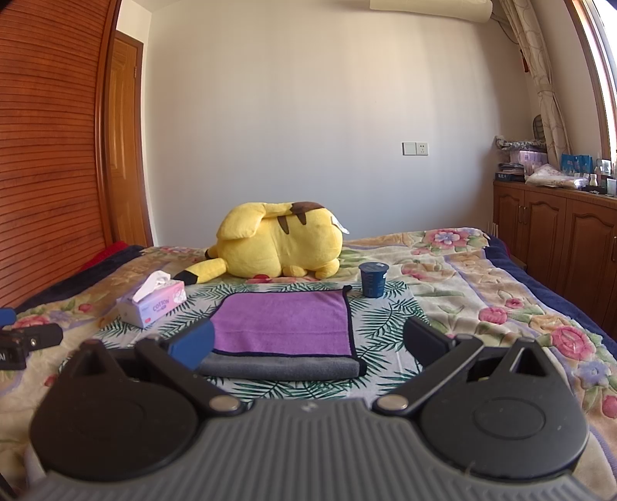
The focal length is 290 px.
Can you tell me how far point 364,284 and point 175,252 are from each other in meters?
0.821

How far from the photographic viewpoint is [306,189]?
178.3cm

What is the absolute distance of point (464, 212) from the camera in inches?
67.17

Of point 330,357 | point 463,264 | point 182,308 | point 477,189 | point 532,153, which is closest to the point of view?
point 330,357

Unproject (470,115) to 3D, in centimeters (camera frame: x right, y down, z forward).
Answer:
(106.5, -92.0, 151.8)

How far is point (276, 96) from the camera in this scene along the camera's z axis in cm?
162.6

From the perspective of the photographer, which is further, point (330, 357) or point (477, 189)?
point (477, 189)

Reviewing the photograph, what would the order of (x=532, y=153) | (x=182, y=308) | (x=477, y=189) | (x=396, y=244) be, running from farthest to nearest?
(x=477, y=189), (x=532, y=153), (x=396, y=244), (x=182, y=308)

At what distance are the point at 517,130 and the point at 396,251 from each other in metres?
1.534

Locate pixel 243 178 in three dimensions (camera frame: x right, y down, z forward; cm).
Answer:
(-44.0, -49.4, 180.1)

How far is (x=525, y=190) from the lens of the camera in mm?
1242

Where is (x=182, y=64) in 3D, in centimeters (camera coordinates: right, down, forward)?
(-94.0, -138.0, 159.3)

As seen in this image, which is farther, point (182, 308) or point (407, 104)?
point (407, 104)

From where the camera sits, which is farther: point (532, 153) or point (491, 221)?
point (491, 221)

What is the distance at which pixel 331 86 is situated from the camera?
5.181ft

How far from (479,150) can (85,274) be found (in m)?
2.195

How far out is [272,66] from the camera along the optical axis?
5.143 ft

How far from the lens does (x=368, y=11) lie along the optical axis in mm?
1383

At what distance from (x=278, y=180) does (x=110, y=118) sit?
49.80 inches

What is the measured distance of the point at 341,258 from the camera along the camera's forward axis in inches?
37.20

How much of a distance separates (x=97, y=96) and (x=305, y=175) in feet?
4.253

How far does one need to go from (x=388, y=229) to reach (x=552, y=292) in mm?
1289

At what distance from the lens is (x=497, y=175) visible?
5.101 feet
